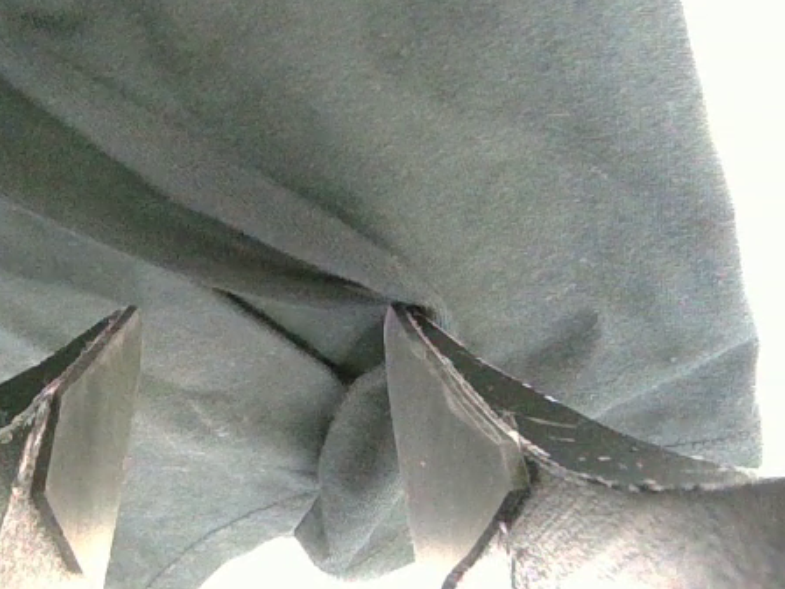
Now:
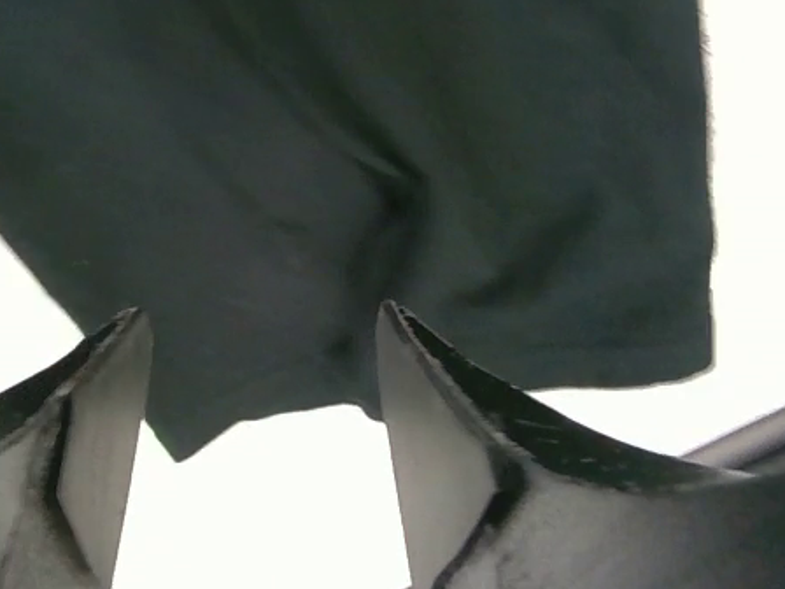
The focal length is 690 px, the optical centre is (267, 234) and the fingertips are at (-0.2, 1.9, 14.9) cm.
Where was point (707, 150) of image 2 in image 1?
[730, 254]
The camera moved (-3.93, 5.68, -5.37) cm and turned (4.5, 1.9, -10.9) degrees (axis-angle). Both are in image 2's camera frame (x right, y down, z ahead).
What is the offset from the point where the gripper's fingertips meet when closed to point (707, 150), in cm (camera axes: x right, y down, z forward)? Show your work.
In image 1: (730, 254)
Lens distortion: small
Without the rotation = (730, 254) rotated by (-4.5, -1.9, 10.9) degrees = (685, 392)
Shift in y = 392 - 150 = 242 px
Pixels from centre = 392 - 234 = 158 px
Depth = (focal length * move down - pixels from centre * move ahead) / shift = (690 * 5.68 - 158 * (-5.37)) / 242 = (3919.2 - (-848.46)) / 242 = 4767.66 / 242 = 19.7 cm
Right of the camera ~ 12.8 cm
Down from the camera ~ -2.4 cm
From the fingertips = (right, down, depth) - fingertips = (12.8, -2.4, 19.7) - (-0.2, 1.9, 14.9) = (13.0, -4.3, 4.8) cm
Would closing now pinch that exact spot? no
